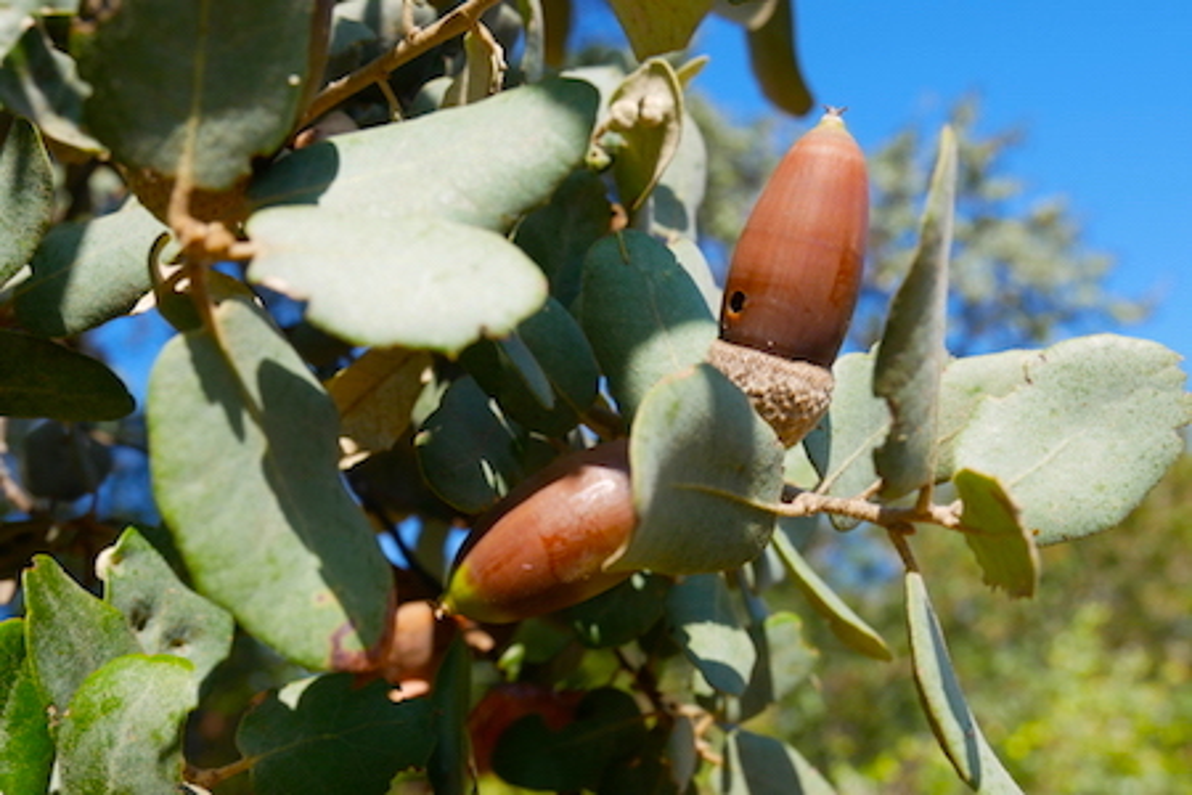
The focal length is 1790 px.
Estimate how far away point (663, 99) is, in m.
0.225
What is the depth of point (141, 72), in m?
0.169
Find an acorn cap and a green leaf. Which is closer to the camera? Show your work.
Acorn cap: pixel (777, 388), depth ≈ 20.5 cm
Green leaf: pixel (263, 491), depth ≈ 16.8 cm
Depths: 16.8 < 20.5
Answer: green leaf
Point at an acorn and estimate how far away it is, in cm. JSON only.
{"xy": [795, 279], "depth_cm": 20.6}
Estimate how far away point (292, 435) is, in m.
0.171
